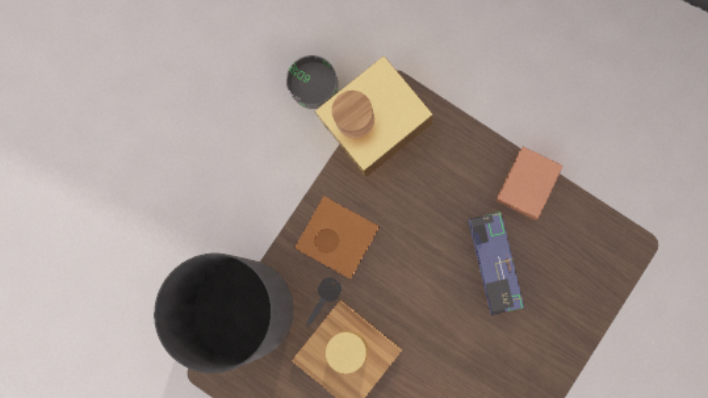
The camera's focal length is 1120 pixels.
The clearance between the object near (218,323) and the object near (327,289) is 1.5cm.
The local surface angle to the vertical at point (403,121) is 90 deg.
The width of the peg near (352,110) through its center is 4.0cm.
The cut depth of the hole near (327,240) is 0.7cm.
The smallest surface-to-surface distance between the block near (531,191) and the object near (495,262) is 1.1cm.
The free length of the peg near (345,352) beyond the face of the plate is 5.0cm.
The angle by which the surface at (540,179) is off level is 0 deg.
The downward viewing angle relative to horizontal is 84 deg.
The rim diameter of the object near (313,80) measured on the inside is 5.1cm.
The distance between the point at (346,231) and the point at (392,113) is 13.9cm.
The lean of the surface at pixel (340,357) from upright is 90 deg.
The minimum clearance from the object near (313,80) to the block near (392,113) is 0.7cm.
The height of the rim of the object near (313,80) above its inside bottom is 2.6cm.
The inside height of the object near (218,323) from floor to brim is 16.9cm.
